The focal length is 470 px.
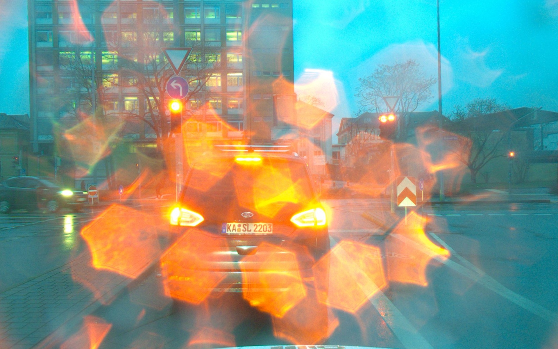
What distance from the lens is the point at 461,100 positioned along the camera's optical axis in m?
12.1

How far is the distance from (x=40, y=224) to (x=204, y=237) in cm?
2610

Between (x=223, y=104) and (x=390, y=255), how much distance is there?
5.91 meters

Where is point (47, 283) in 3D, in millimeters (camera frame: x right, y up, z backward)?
(-3040, -1364, -6037)

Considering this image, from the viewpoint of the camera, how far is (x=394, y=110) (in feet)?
50.9

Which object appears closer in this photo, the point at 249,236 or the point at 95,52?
the point at 249,236

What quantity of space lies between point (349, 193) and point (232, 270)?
330 inches

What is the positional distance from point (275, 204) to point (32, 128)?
271ft

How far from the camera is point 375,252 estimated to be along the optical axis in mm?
12410

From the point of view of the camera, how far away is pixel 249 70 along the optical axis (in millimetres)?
12808

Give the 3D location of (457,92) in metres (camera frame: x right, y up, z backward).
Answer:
(4.49, 1.94, -12.07)

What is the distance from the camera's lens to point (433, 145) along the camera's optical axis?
15.3 metres

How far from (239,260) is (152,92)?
884 cm

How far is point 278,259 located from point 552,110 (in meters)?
77.7

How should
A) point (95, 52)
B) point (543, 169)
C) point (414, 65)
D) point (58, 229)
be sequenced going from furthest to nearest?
point (543, 169)
point (58, 229)
point (414, 65)
point (95, 52)

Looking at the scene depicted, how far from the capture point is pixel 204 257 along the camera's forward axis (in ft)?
15.1

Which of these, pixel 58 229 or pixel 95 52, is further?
pixel 58 229

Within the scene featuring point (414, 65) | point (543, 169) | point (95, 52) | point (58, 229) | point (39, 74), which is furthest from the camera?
point (39, 74)

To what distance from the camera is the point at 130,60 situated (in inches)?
478

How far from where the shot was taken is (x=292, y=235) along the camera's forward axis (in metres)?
4.66

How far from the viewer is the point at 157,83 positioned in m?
12.4

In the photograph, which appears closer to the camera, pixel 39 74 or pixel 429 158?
pixel 429 158

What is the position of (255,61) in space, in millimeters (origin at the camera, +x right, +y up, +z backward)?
(-778, 2894, -12899)
